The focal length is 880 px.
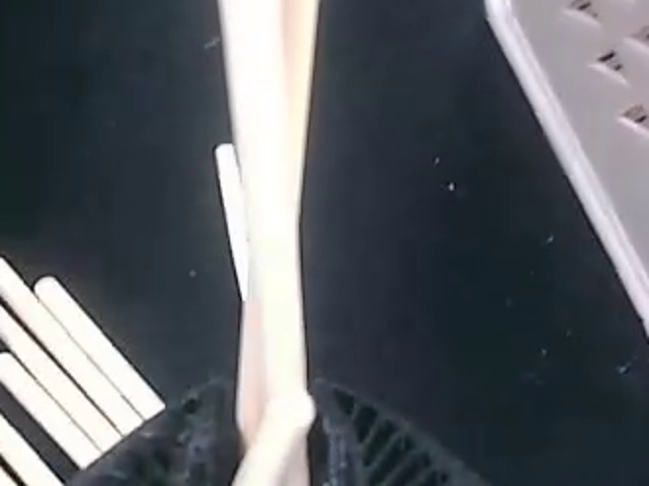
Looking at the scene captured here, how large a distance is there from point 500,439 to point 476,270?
4.6 cm

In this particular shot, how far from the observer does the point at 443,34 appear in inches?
9.90

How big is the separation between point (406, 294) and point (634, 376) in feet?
0.232

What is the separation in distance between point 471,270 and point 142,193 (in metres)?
0.088

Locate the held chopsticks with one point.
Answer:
[260, 124]

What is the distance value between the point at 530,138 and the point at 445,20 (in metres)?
0.041

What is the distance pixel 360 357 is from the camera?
8.98 inches

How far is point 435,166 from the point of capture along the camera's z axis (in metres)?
0.243

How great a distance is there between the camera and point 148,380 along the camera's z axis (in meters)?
0.216

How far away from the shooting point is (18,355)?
21.0 cm

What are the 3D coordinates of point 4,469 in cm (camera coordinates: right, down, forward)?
(-7.4, 5.2, 20.7)

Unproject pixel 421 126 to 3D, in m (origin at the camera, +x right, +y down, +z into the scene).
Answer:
(0.027, -0.032, 0.244)

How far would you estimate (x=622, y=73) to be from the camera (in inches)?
8.60

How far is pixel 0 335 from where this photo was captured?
21.0cm

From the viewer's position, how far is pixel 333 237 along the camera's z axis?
23.2cm
